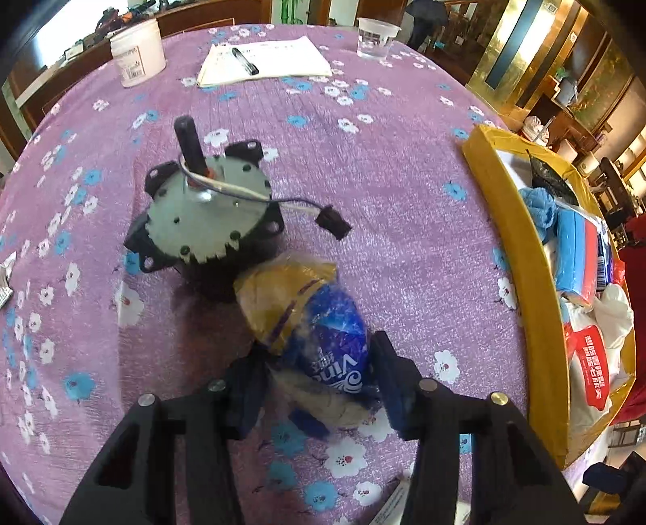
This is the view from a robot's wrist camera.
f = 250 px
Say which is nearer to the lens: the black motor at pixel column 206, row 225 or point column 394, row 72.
the black motor at pixel column 206, row 225
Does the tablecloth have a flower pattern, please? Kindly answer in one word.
Yes
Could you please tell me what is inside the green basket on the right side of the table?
The basket is yellow, not green.
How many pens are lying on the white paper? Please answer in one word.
One
